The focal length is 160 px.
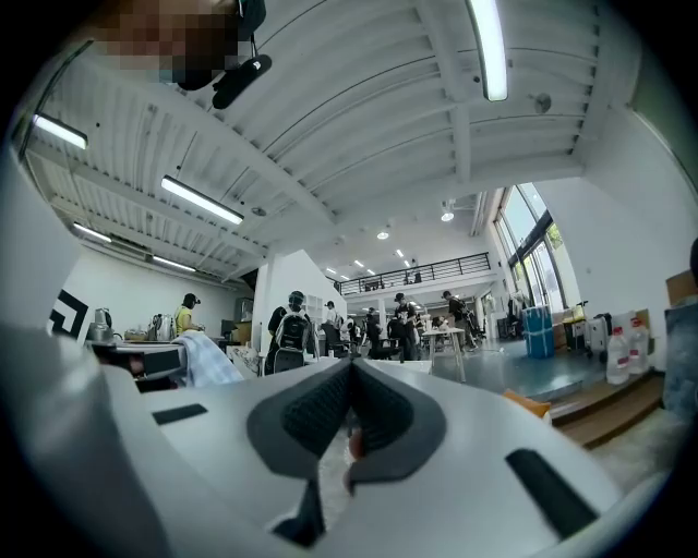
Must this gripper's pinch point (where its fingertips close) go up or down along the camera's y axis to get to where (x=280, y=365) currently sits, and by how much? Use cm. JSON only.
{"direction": "down", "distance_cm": 83.6}

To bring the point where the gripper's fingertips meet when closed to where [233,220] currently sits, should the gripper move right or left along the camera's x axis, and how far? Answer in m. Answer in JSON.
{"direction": "left", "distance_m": 1.716}

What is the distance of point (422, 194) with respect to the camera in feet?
6.326

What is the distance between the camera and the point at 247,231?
2.864 m

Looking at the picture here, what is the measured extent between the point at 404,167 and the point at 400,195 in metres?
0.410

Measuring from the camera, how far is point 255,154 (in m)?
1.359

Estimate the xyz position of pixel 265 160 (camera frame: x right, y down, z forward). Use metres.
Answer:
(-0.962, -1.324, 1.471)

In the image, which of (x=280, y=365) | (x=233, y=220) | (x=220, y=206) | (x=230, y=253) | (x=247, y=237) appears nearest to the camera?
(x=280, y=365)

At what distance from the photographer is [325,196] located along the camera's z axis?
2201mm

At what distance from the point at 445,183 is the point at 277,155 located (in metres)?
2.072

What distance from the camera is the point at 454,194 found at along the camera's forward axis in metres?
1.780

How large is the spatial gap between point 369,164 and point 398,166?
361 millimetres

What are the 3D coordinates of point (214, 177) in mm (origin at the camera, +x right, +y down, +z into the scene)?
(-1813, -1351, 1574)

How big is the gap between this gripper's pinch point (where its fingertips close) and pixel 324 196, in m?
2.468

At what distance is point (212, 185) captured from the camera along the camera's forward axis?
169.4cm

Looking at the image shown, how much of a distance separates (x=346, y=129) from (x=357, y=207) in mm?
1203

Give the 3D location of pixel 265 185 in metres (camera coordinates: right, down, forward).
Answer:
(-1.160, -1.260, 1.885)

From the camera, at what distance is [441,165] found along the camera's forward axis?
5.383 ft

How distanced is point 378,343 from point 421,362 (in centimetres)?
140.6

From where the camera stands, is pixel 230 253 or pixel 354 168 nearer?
pixel 354 168

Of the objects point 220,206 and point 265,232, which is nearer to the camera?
point 220,206

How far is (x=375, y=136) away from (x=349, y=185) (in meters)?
0.756

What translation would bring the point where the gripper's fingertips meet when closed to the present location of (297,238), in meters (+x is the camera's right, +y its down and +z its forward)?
(-1.051, -0.853, 2.931)

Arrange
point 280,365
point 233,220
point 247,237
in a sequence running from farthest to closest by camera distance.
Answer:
point 247,237 → point 233,220 → point 280,365

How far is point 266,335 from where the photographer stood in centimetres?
290.0

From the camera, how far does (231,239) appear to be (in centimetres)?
288.0
